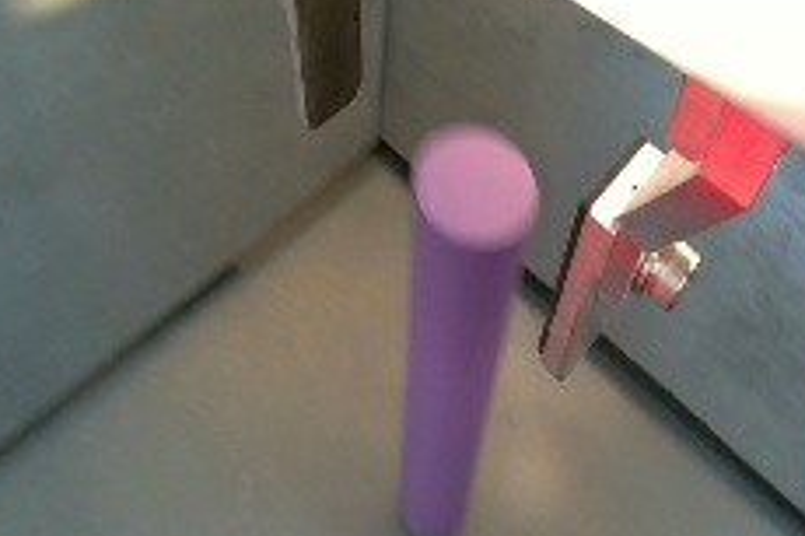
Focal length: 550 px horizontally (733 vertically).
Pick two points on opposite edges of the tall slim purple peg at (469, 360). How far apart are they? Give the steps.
Actual span: about 13.5 cm
Edge pixels: (463, 518), (478, 126)
Span in pixels = sqrt((478 - 463)^2 + (518 - 126)^2) = 392 px
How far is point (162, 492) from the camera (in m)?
0.259
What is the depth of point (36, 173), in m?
0.264
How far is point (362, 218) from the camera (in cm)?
34.7
